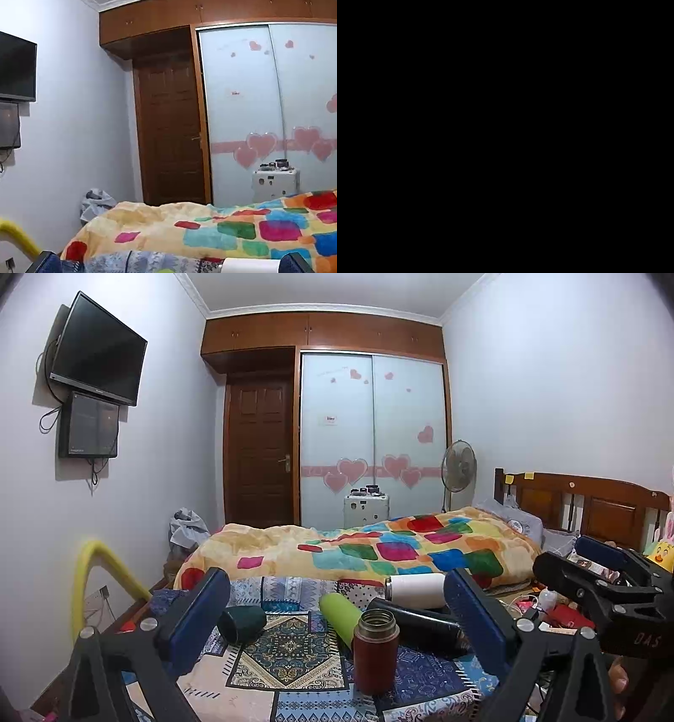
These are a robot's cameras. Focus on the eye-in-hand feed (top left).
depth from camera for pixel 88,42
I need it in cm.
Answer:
Roughly 246.7 cm from the viewpoint.
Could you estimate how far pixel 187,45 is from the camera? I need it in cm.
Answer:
295.8 cm or so.
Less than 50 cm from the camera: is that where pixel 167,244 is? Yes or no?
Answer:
no
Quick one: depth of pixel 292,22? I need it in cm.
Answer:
It's about 211.7 cm away.
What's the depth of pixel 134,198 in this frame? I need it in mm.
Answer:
Around 3110 mm.
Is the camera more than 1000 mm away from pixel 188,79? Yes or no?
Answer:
yes
